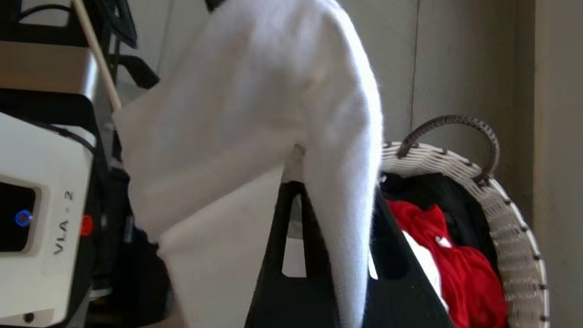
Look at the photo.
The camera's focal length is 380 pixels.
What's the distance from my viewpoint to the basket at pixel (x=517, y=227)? 21 inches
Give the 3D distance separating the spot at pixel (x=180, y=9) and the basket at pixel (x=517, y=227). 34 inches
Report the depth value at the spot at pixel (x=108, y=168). 18 inches
